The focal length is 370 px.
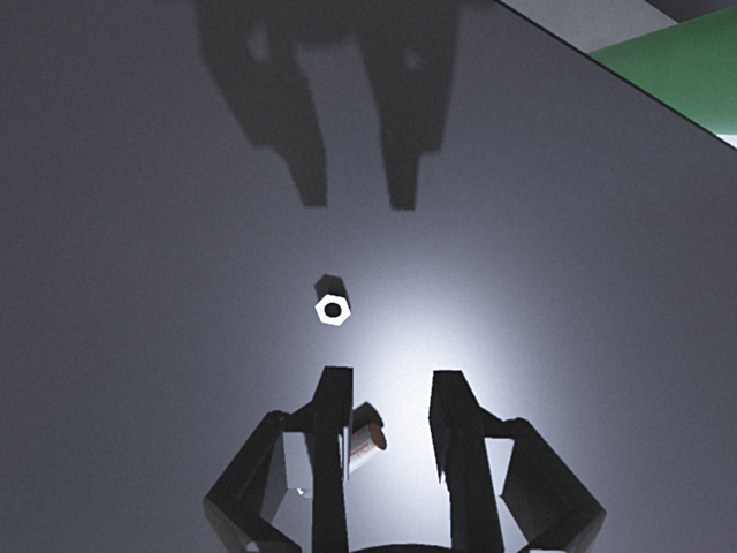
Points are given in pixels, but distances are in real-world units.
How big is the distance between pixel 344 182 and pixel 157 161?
0.09m

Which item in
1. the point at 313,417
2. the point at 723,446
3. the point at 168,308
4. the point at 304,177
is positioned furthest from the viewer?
the point at 723,446

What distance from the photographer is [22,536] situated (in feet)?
0.95

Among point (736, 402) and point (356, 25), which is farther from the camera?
point (736, 402)

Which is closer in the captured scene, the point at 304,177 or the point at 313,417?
the point at 313,417

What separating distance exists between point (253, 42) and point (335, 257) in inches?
3.99

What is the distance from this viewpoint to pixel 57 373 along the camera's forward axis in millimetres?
226

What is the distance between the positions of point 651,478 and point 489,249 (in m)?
0.21

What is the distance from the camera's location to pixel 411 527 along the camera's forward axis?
10.84 inches

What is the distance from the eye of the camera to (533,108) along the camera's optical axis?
16.3cm

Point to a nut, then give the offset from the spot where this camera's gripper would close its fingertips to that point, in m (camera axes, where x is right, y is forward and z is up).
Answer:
[329,313], offset (-0.030, 0.058, 0.025)

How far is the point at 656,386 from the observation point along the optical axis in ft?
0.72

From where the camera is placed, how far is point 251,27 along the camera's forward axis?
15.3cm

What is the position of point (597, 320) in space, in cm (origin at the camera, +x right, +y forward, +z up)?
(12.7, 20.4, -2.5)

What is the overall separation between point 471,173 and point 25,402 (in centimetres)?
30.4

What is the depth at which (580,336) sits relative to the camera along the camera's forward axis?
0.21 m

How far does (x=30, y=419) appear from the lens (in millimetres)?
241

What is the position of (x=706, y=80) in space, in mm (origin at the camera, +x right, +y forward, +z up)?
(237, 258, 138)
